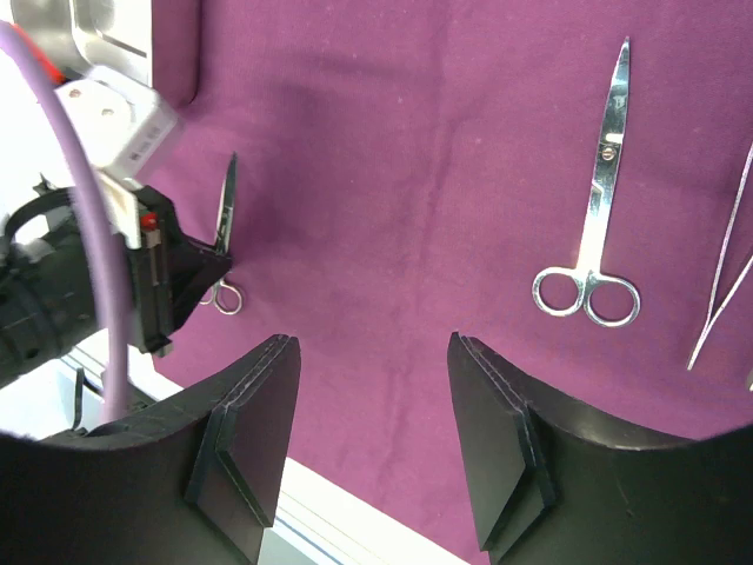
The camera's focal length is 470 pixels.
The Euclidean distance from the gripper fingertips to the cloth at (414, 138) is 6 inches.
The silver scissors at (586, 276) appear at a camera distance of 9 inches.
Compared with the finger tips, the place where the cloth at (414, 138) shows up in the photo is higher.
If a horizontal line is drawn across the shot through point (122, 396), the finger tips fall above it.
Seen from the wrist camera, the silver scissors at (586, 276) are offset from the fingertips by 4 inches right.
